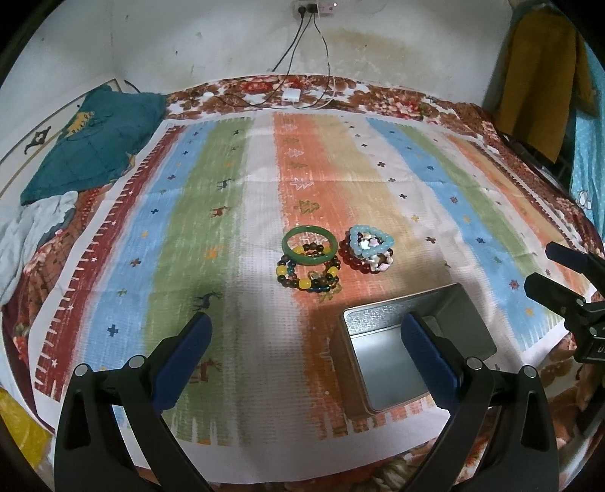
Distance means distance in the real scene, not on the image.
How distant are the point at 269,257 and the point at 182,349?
0.226 m

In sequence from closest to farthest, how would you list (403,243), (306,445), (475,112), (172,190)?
(306,445) < (403,243) < (172,190) < (475,112)

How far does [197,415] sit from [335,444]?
13.3 cm

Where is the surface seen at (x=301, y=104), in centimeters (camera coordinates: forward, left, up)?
(74.0, 2.1, 54.0)

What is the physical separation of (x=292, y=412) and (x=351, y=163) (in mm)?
472

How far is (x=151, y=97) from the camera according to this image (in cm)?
60.8

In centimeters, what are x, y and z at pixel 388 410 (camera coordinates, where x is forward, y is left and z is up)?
(13.0, -5.8, -11.4)

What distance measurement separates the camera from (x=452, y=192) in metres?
0.449

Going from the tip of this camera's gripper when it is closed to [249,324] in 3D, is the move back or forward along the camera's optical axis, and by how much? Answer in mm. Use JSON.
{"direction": "forward", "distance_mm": 105}

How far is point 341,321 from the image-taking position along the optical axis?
0.181 metres

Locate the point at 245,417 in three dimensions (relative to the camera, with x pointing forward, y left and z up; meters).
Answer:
(0.169, 0.056, -0.154)

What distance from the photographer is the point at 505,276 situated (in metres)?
0.296

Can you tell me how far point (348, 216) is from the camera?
365 millimetres

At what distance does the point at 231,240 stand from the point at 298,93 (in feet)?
2.611

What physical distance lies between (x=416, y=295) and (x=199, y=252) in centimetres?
27.2

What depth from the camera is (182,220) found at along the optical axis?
0.336 meters

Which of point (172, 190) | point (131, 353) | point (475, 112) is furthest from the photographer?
point (475, 112)

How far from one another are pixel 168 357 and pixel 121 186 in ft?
1.738

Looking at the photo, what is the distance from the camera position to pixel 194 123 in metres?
0.620

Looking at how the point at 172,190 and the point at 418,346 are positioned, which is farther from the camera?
the point at 172,190

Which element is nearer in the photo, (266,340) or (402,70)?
(266,340)

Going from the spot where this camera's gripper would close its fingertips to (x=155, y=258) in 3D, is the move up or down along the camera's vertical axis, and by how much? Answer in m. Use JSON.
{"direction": "up", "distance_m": 0.023}

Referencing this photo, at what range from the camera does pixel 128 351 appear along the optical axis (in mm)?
190

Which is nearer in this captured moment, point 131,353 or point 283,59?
point 131,353

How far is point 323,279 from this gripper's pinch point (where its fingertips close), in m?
0.142

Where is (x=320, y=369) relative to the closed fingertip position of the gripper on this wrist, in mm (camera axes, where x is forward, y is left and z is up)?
(82, -14, -85)

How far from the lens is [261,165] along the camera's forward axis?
1.480ft
